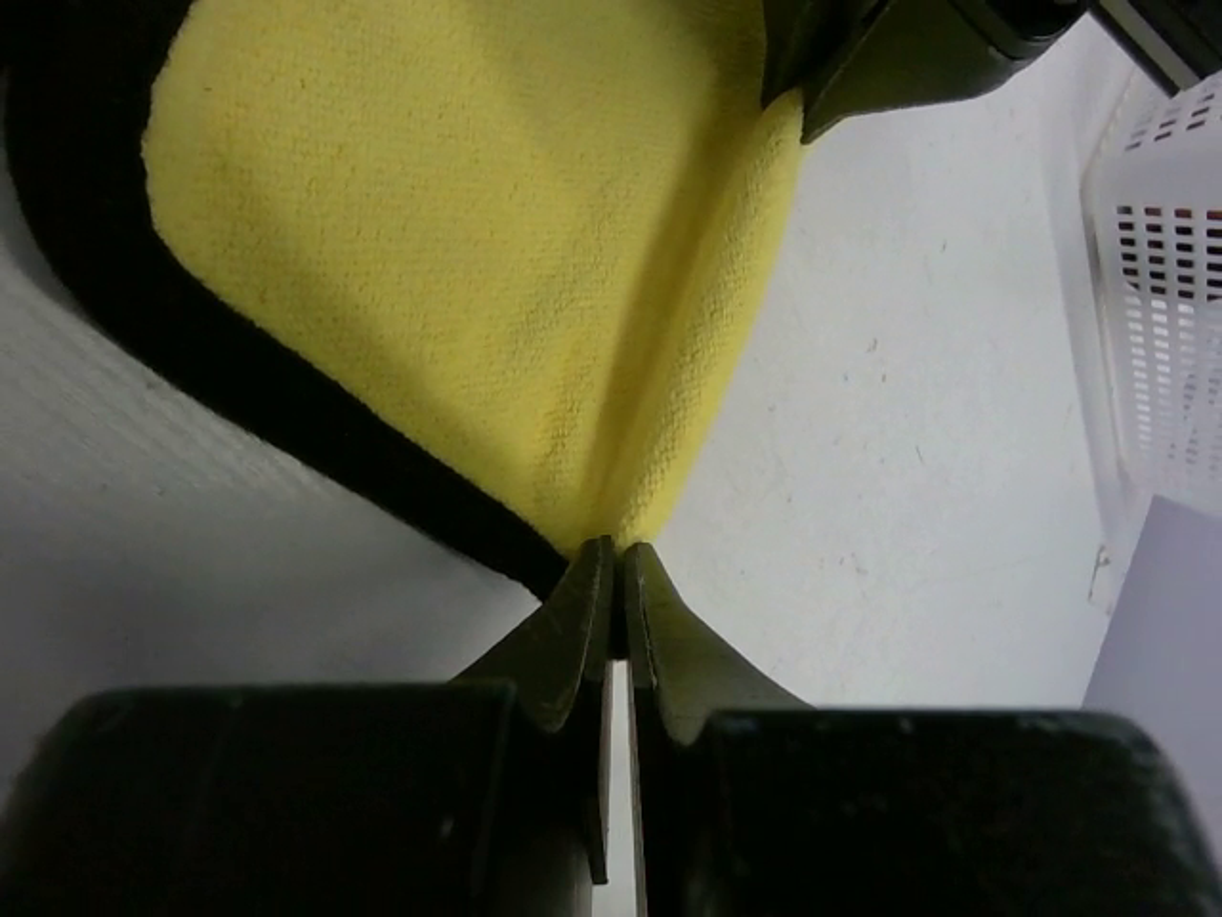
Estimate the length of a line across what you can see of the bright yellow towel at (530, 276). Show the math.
Physical span ~ 11.6 cm
Edges: (195, 276), (766, 276)
Apparent span = 766 - 195 = 571 px
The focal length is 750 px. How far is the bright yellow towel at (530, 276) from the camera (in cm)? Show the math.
Distance = focal length * physical span / apparent span = 750 * 11.6 / 571 = 15.2 cm
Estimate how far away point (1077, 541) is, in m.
0.500
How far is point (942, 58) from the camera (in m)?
0.115
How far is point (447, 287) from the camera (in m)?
0.146
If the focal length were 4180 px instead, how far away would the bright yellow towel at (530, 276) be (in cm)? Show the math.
Distance = focal length * physical span / apparent span = 4180 * 11.6 / 571 = 84.9 cm
